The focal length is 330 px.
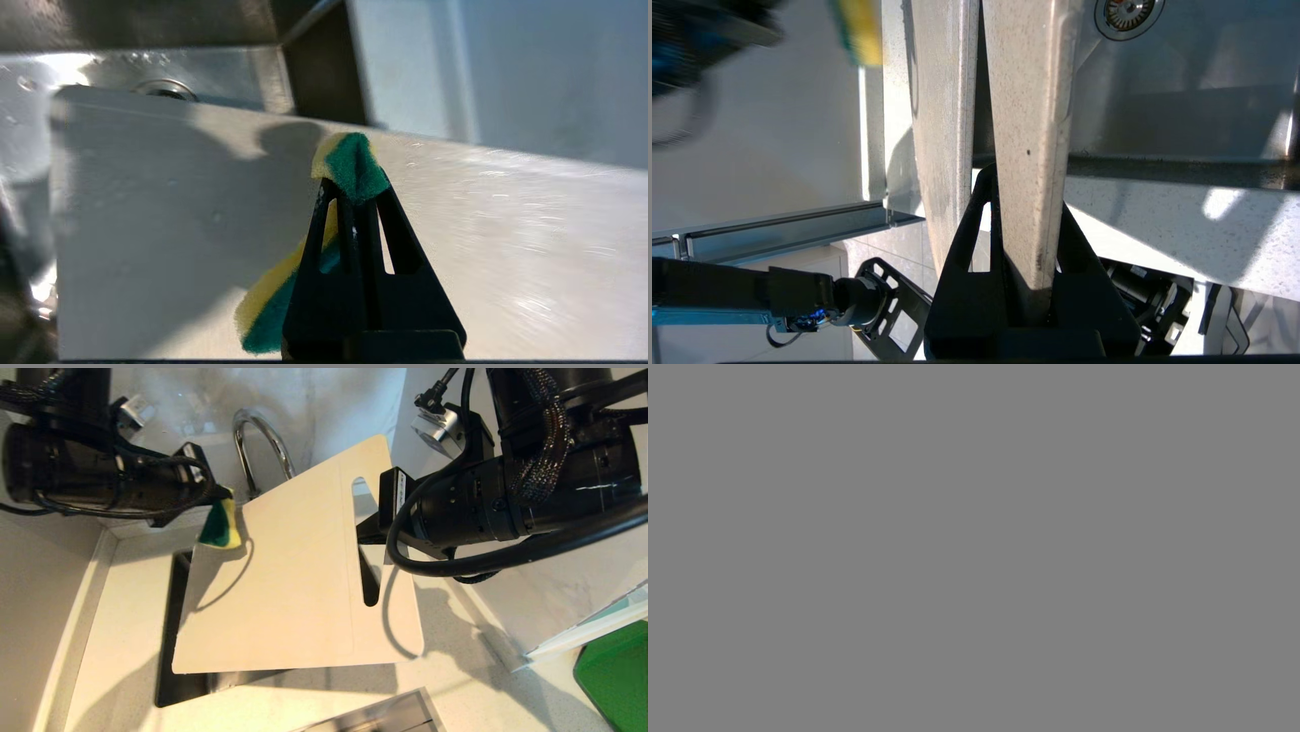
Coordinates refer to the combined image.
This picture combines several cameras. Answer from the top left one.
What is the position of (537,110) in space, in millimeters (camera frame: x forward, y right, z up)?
(471, 309, 113)

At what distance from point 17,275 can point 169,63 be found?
396mm

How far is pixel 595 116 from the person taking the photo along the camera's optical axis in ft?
1.374

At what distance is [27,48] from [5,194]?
0.712ft

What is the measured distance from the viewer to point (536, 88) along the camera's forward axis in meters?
0.465

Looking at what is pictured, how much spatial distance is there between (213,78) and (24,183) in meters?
0.335

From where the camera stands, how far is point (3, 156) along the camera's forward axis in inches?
18.10

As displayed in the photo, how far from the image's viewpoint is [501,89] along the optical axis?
1.661 ft

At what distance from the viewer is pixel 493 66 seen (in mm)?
506

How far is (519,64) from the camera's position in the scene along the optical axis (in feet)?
1.561

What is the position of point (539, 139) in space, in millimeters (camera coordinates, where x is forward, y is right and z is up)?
(478, 316, 71)

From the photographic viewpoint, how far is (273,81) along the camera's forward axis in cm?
64.9

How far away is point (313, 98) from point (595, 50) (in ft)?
1.340

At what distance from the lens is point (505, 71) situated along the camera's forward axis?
1.622 feet
